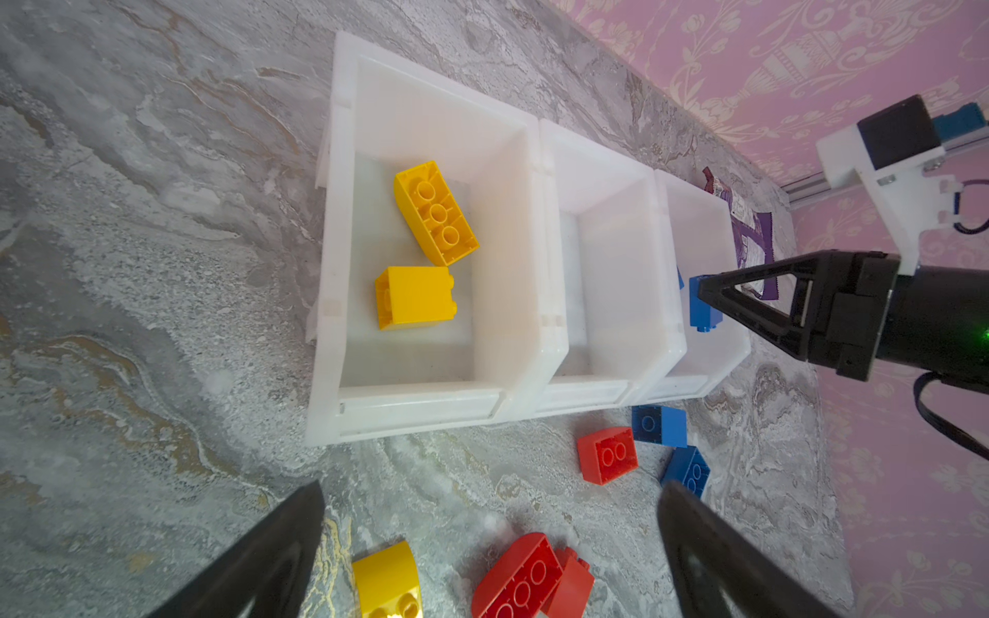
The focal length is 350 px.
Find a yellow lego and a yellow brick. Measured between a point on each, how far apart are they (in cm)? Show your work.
Yellow lego: pixel (427, 204), depth ≈ 23.6 cm
Yellow brick: pixel (386, 576), depth ≈ 19.3 cm
Gap across the image ≈ 20.5 cm
Depth gap = 23.6 − 19.3 = 4.3 cm
Total distance = √(gap across the image² + depth gap²) = √(20.5² + 4.3²) = 20.9 cm
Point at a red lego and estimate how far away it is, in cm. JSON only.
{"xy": [606, 449], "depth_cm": 28.4}
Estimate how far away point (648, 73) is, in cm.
49.3
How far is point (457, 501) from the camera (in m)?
0.23
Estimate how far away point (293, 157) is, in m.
0.22
